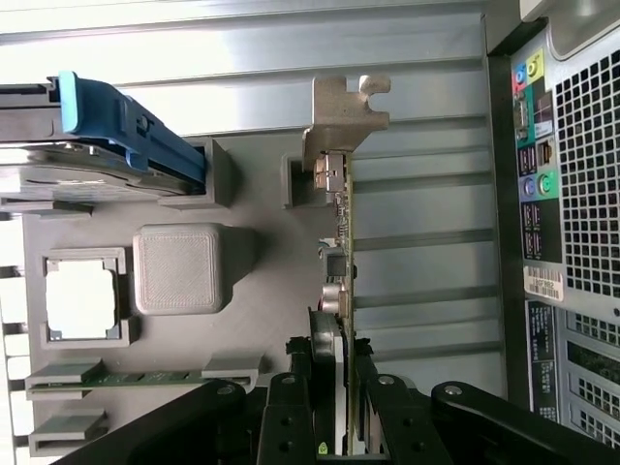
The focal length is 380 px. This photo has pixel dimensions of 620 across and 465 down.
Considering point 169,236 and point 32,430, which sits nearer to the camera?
point 169,236

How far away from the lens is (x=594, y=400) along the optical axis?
22.2 centimetres

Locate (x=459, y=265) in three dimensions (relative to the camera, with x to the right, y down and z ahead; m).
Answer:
(0.104, 0.020, 0.263)

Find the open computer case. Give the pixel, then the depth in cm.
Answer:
(581, 193), 19.5 cm

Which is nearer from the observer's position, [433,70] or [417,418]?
[417,418]

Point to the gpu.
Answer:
(346,243)

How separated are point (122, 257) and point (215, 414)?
0.611ft

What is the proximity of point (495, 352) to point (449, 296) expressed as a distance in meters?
0.051

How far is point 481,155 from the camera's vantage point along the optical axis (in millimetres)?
261

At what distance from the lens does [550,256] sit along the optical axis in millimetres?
221

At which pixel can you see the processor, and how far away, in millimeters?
(82, 300), 243 millimeters

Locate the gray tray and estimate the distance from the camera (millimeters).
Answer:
(261,321), 261 millimeters

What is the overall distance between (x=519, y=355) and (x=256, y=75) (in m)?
0.259

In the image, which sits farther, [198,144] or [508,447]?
[198,144]

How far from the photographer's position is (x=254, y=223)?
26.0 cm

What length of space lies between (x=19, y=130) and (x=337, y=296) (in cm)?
11.7

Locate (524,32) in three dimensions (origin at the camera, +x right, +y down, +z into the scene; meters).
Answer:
(0.125, -0.119, 0.218)

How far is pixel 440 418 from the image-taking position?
0.321ft

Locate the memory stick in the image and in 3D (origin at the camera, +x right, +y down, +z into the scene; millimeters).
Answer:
[136, 378], at (-112, 91, 245)

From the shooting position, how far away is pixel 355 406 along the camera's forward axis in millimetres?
131

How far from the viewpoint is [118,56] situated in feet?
0.859

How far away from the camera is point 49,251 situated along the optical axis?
24.7 cm
